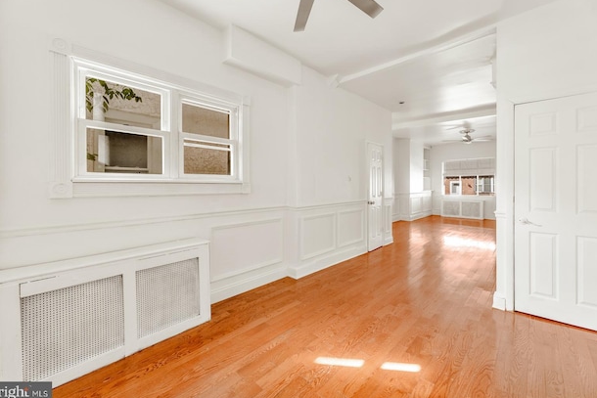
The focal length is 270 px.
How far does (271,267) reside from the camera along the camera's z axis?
3.68 meters

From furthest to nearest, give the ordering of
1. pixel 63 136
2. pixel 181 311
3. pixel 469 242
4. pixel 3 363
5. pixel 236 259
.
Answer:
pixel 469 242 → pixel 236 259 → pixel 181 311 → pixel 63 136 → pixel 3 363

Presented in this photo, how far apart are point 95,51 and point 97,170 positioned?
0.99 m

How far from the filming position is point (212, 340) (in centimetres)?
231

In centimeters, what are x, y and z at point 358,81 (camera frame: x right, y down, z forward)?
(98, -193, 434)

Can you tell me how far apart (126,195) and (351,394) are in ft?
7.67

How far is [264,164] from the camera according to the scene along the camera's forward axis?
3538 millimetres

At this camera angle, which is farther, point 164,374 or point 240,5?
point 240,5

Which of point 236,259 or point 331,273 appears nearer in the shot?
point 236,259

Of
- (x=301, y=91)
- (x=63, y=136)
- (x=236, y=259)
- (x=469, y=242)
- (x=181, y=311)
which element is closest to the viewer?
(x=63, y=136)

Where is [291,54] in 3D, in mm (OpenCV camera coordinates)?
(-102, -1951, 3548)

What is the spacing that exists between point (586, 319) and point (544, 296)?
31 centimetres

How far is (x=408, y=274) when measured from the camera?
393 cm

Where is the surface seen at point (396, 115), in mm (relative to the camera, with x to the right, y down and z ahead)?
(2554, -2168, 6897)

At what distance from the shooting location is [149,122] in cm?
265

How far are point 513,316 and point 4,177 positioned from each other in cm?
448

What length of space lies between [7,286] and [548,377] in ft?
11.7

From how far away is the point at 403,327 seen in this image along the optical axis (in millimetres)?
2507

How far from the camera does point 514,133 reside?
2752mm

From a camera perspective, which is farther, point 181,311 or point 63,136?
point 181,311

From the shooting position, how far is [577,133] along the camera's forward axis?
243cm

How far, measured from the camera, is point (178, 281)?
241 cm

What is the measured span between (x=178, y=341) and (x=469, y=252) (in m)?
5.06
